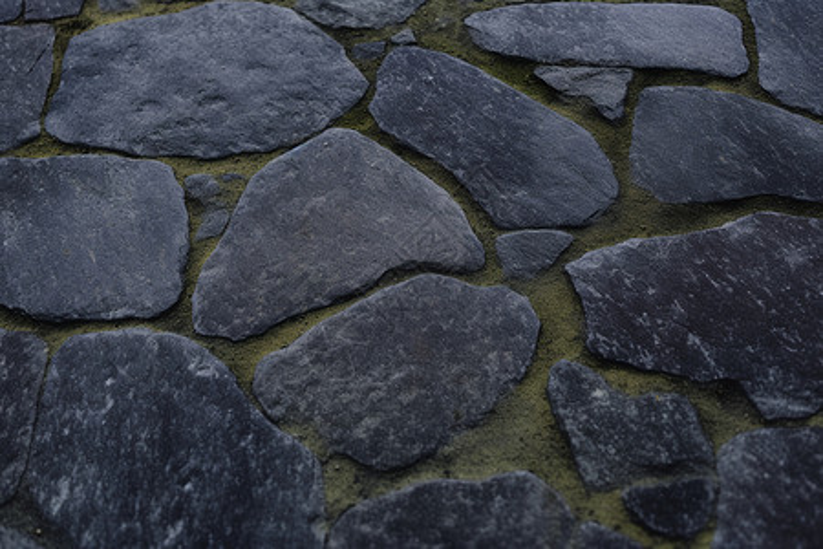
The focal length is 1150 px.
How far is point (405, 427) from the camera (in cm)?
134.9
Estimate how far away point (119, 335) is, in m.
1.444
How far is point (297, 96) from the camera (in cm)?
168.9
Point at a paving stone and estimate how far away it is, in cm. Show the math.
Location: (326, 233)
Endpoints: (194, 291), (439, 189)
Apparent size = sqrt((439 - 194)**2 + (291 - 189)**2) = 265 px
Physical size ~ 35.0 cm
Depth = focal length * physical size / apparent size = 1150 * 35.0 / 265 = 151.9 cm
